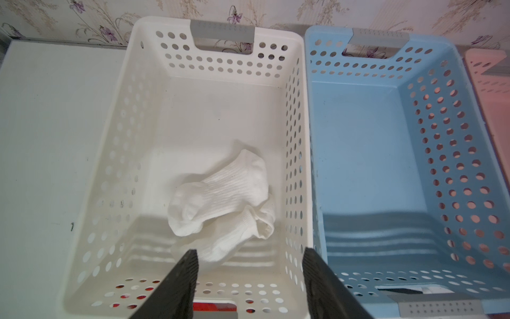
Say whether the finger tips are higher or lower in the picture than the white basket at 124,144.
Lower.
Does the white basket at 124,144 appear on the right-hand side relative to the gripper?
No.
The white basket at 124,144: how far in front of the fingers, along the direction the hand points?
124 mm.
